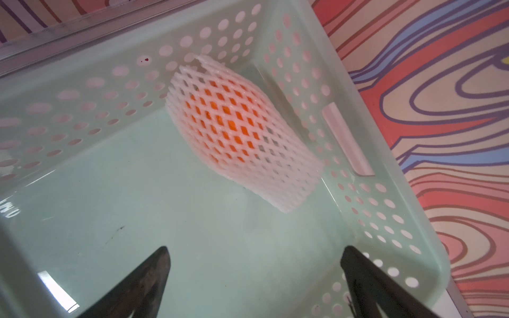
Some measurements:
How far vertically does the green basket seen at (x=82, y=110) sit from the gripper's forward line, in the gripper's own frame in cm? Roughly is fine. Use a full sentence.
In the wrist camera image, the vertical offset of the green basket seen at (x=82, y=110) from the gripper's pointing line is 6 cm up.
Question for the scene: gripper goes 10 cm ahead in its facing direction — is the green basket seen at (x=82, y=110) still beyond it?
No
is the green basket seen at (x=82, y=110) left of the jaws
Yes
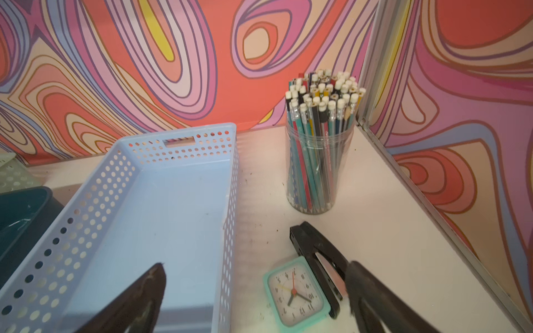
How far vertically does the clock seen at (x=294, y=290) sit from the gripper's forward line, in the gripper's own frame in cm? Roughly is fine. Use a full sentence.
In the wrist camera image, the vertical offset of the clock seen at (x=294, y=290) from the gripper's pointing line is 13 cm down.
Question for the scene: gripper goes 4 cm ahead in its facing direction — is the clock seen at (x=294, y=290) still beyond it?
Yes
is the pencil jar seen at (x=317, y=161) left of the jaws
No
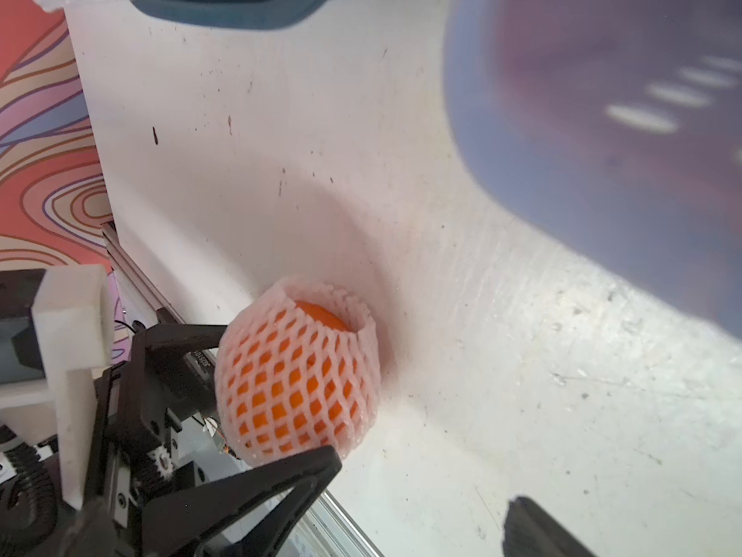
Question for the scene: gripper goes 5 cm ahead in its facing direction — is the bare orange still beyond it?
Yes
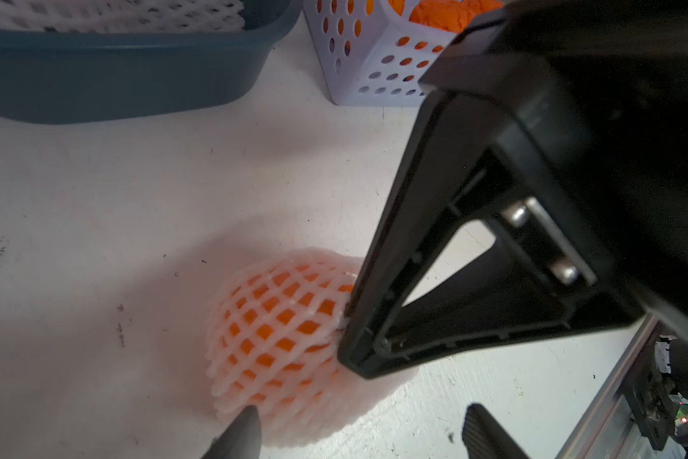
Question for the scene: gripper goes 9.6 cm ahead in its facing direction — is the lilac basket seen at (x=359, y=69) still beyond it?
Yes
